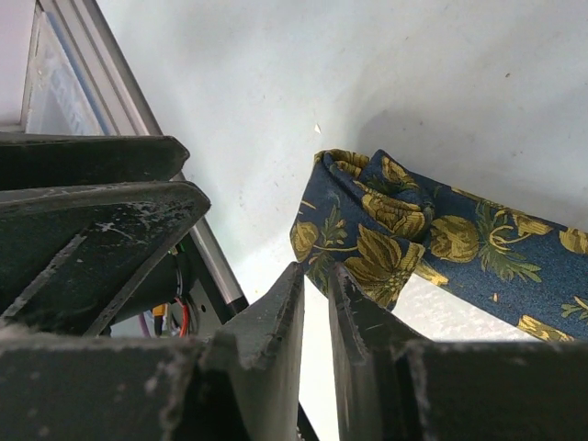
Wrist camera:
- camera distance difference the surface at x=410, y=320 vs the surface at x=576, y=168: 0.064 m
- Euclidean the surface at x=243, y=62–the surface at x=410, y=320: 0.170 m
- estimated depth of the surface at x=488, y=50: 0.141 m
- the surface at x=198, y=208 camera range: 0.137 m
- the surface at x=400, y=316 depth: 0.198 m
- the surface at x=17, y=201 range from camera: 0.112 m
